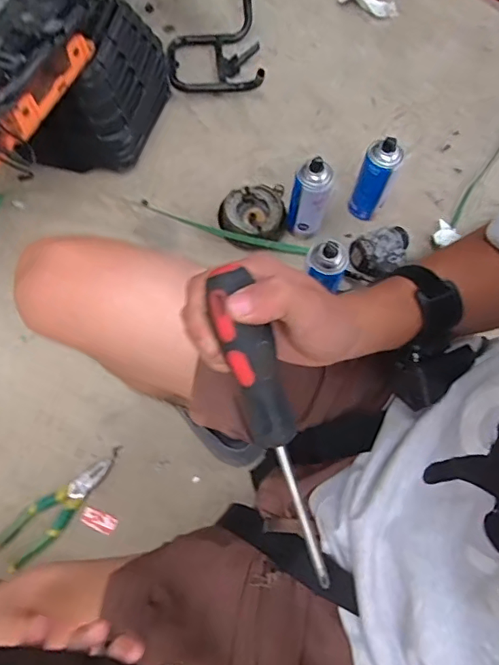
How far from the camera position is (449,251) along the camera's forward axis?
1.304ft

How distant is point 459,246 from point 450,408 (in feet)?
0.407

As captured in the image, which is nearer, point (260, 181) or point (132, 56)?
point (132, 56)

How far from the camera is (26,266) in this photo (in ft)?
1.470

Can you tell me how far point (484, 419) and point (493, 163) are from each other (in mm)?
911

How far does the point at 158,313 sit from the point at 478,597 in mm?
308

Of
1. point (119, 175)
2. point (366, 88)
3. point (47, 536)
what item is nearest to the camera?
point (47, 536)

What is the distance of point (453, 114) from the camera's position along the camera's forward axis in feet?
3.769

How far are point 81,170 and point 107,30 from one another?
27.2cm

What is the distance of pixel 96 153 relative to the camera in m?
0.987

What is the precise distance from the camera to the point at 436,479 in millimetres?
371

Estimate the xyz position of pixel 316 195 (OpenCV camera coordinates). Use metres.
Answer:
(0.113, -0.232, 0.868)

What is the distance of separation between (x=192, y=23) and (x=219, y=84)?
0.271 meters

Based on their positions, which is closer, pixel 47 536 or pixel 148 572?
pixel 148 572

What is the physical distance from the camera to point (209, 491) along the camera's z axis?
2.615 ft

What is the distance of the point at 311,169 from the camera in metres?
0.842

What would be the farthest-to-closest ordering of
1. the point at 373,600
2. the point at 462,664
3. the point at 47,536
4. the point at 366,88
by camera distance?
the point at 366,88
the point at 47,536
the point at 373,600
the point at 462,664

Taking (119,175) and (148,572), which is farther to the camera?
(119,175)

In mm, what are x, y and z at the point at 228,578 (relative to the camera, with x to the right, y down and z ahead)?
(-19, 221, 460)

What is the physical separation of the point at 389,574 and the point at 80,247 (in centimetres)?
36.7

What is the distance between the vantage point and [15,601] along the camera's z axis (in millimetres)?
528

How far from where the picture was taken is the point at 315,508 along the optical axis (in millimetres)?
429

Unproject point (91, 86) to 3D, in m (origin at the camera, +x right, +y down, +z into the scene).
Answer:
(-0.266, -0.414, 0.861)
